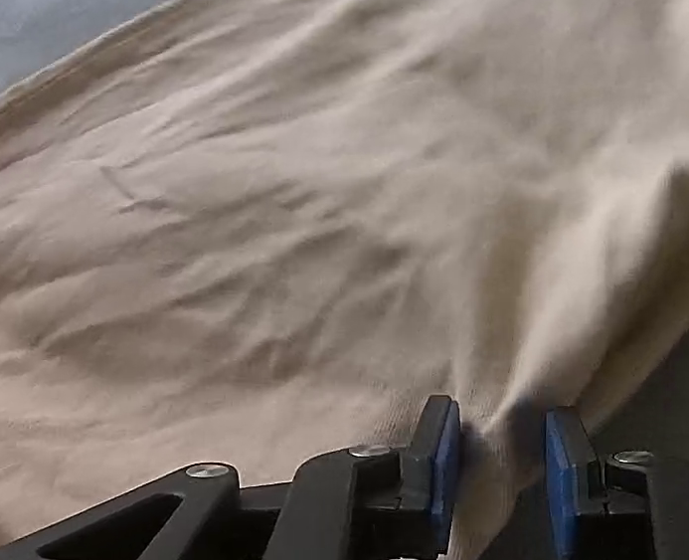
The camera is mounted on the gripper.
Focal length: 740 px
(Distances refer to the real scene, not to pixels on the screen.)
point (121, 96) to point (6, 425) dist: 5.2 inches
point (121, 96) z-depth: 10.3 inches
distance from camera to point (590, 50): 9.3 inches
